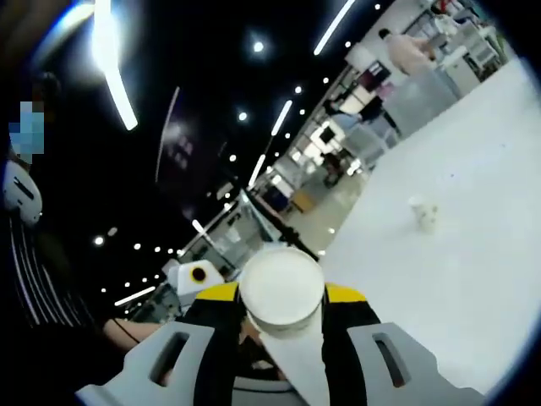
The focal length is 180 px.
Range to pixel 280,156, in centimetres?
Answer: 583.5 centimetres
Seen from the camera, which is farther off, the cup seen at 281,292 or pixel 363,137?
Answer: pixel 363,137
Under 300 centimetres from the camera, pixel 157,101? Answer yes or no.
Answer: yes
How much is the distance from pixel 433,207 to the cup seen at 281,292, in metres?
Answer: 0.351 metres
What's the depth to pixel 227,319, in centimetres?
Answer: 6.6 centimetres
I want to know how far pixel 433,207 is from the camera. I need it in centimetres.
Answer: 26.1 centimetres
